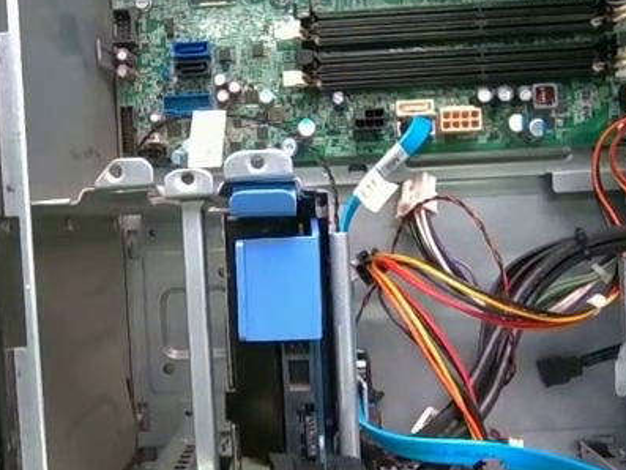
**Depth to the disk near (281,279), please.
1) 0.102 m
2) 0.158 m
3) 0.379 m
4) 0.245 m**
2

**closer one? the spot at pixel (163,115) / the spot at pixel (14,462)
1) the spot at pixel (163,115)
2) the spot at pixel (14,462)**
2

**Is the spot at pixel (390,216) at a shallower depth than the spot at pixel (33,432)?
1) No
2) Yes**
1

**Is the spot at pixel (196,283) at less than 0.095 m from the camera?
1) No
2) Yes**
1

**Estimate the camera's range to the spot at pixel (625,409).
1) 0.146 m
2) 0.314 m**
2

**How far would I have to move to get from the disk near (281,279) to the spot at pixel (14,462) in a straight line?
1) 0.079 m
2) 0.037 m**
1

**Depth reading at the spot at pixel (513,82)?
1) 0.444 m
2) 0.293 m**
2

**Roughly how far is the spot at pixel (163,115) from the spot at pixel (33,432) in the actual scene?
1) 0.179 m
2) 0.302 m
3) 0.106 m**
1

